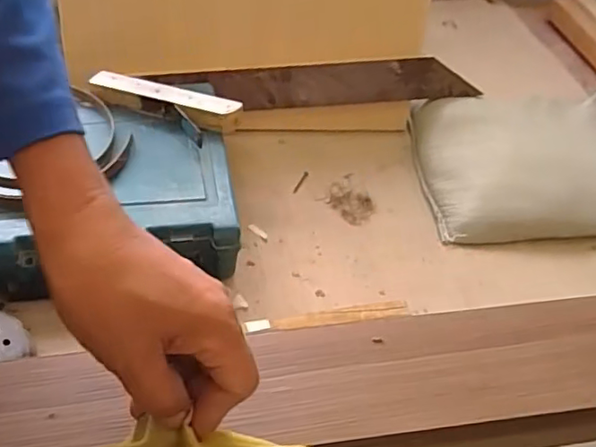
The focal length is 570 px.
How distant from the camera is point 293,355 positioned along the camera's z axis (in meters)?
0.403

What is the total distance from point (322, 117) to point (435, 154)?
0.184m

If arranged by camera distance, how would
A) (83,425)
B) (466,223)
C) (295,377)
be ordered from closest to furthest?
(83,425), (295,377), (466,223)

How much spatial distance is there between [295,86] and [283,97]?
2.4 centimetres

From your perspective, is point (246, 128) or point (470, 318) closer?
point (470, 318)

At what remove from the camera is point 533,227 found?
33.38 inches

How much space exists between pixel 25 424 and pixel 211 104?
52.2 cm

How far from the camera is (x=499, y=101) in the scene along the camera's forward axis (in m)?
0.980

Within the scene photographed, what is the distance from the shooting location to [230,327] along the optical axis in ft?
0.942

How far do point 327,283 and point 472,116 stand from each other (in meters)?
0.369

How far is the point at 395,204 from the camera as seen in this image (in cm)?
87.9

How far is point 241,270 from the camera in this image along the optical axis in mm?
763

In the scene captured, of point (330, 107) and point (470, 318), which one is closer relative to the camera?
point (470, 318)

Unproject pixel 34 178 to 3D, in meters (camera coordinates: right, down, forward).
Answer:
(-0.127, -0.022, 0.264)

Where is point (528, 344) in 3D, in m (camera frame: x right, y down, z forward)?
(0.165, 0.089, 0.438)

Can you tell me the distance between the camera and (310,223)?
0.831m

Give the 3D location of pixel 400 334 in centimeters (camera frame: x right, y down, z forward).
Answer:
(7.3, 8.2, 42.6)

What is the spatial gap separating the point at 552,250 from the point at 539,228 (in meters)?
0.043

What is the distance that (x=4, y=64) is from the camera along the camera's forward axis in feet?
0.850

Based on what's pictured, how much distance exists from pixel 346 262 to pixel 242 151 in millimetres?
265

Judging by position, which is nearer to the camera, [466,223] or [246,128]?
[466,223]

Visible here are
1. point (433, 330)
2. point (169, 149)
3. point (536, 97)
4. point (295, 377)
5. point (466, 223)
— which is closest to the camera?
point (295, 377)

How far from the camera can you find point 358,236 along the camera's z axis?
830 millimetres
